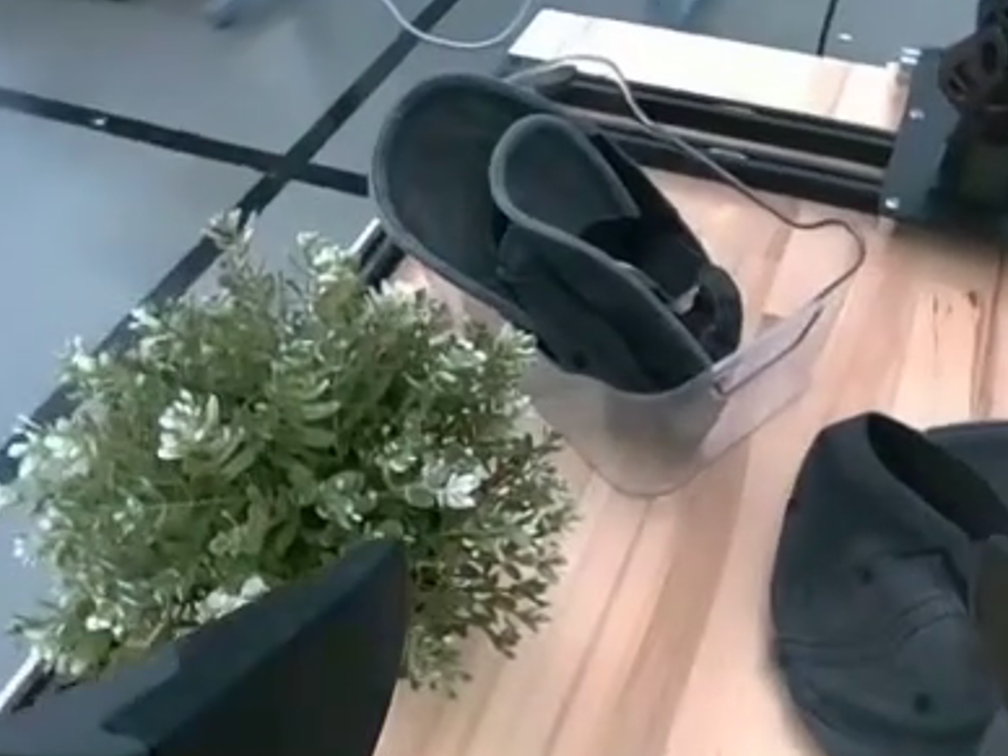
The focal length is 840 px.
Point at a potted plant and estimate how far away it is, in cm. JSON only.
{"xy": [300, 422], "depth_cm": 26.3}
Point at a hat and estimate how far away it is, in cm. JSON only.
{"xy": [907, 494], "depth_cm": 40.8}
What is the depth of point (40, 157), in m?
2.11
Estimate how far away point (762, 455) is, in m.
0.49
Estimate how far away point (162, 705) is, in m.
0.06
